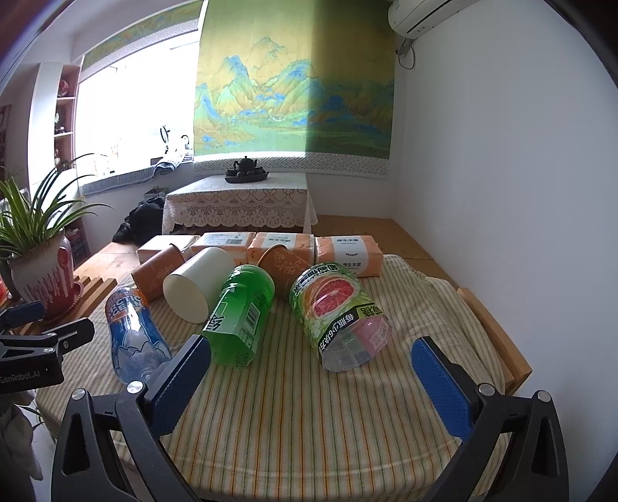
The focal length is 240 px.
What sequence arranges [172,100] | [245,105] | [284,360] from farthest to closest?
[172,100]
[245,105]
[284,360]

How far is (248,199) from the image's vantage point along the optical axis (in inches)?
40.79

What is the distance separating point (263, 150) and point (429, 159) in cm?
113.0

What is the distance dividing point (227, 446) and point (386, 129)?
188.4 centimetres

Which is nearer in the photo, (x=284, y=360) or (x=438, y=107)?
(x=284, y=360)

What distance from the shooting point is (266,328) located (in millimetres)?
295

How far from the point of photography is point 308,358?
255mm

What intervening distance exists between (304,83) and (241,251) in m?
1.56

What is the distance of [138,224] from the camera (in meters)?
1.21

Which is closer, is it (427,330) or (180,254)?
(427,330)

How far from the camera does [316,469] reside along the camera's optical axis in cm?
14.4

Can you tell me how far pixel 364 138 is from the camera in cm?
152.2

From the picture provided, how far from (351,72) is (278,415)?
6.222 feet

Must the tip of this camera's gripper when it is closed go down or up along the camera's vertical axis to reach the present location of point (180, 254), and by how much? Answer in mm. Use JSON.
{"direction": "up", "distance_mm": 58}

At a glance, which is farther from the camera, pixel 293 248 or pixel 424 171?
pixel 424 171

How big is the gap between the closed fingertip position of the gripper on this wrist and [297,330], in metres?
0.17

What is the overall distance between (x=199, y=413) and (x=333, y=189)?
1.72 metres

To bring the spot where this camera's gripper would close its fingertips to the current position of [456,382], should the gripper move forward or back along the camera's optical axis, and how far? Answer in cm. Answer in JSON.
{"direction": "back", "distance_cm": 6.3}

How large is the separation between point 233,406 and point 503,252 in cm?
96.1

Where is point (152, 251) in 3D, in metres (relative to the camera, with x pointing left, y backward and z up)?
(0.295, -0.377, 0.031)

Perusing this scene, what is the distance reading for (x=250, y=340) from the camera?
0.731 ft

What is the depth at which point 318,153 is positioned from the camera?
5.176ft

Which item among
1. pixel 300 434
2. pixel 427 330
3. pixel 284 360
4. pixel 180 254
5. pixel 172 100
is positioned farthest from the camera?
pixel 172 100

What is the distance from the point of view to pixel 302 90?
1.33 meters

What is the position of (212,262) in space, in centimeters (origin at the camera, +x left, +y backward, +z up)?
(13.2, -30.4, 0.7)

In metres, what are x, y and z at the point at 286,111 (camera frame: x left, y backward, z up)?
(0.167, -1.411, 1.102)

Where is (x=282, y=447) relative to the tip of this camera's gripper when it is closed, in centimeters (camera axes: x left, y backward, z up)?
(2.5, -3.2, -11.7)
